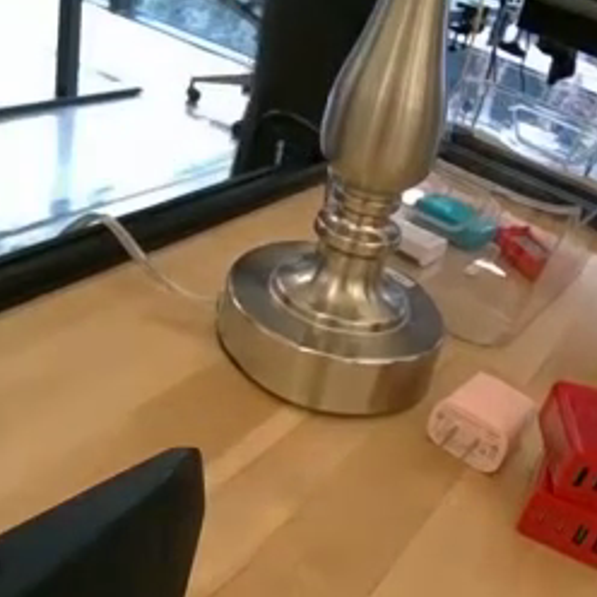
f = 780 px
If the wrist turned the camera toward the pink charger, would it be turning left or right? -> Right.
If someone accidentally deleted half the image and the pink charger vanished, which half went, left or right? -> Right.
